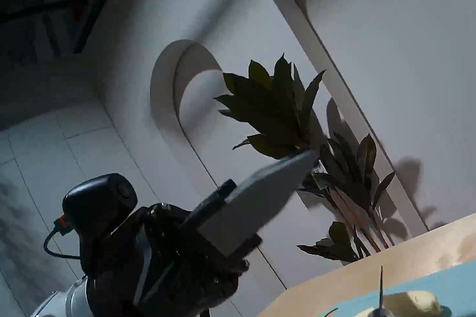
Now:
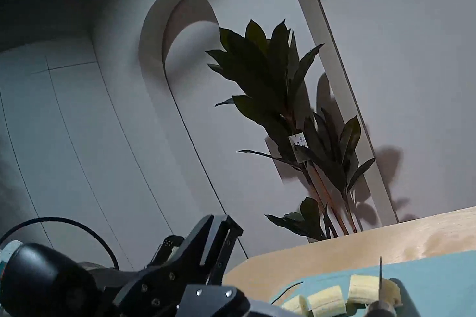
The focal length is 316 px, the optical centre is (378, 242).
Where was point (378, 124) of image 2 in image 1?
[392, 138]
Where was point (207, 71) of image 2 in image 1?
[220, 117]
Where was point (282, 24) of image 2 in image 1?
[282, 58]
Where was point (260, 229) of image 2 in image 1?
[294, 260]
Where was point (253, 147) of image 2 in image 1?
hidden
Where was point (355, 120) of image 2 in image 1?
[368, 138]
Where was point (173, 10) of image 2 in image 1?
[177, 64]
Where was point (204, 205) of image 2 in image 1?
hidden
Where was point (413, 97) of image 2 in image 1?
[422, 105]
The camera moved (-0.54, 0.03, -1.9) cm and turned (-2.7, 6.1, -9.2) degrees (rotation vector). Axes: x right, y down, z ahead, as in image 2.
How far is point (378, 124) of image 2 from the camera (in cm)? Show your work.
In image 1: (392, 138)
Lens distortion: small
Without the rotation = (392, 138) rotated by (2.7, -6.1, 9.2) degrees = (376, 122)
Disparity in x = 376 − 378 = -2 px, too small to triangulate
Depth ≈ 162.3 cm
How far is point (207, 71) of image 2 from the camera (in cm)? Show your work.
In image 1: (220, 117)
Lens distortion: too large to triangulate
Depth ≈ 184.1 cm
